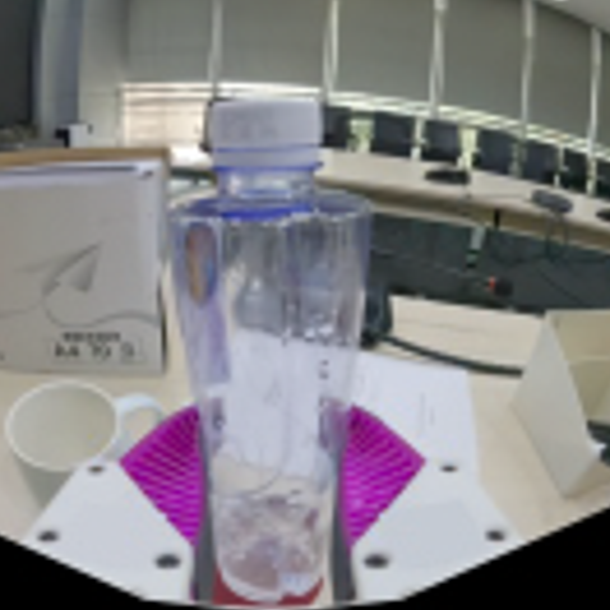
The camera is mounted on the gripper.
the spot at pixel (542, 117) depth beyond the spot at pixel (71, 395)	13.8 ft.
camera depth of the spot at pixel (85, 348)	1.2 ft.
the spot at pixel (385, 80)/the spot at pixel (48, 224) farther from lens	The spot at pixel (385, 80).
